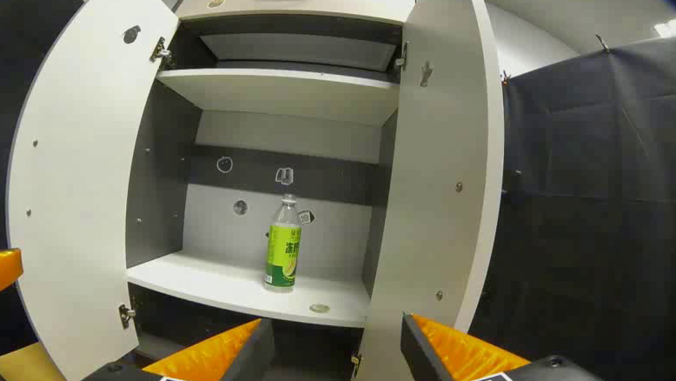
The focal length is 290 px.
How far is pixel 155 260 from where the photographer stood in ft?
1.727

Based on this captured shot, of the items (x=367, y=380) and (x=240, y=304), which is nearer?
(x=367, y=380)

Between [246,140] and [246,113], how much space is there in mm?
85

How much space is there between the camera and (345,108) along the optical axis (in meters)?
0.591

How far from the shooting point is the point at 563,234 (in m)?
0.706

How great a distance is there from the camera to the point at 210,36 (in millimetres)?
511

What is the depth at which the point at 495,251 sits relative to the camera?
3.270 feet

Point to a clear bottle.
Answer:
[282,251]

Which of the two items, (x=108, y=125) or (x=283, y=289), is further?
(x=283, y=289)

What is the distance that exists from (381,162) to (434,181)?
0.393 meters

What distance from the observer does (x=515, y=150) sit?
3.260 ft

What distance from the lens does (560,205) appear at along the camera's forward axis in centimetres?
74.4

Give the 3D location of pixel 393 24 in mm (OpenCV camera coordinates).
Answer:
(109, -367, 445)

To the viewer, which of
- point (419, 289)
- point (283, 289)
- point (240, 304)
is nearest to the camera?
point (419, 289)

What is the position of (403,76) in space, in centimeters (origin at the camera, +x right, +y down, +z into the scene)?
(11.1, -21.7, 42.3)

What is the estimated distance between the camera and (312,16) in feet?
1.461

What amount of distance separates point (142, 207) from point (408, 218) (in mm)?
505

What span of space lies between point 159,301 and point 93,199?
0.384 metres
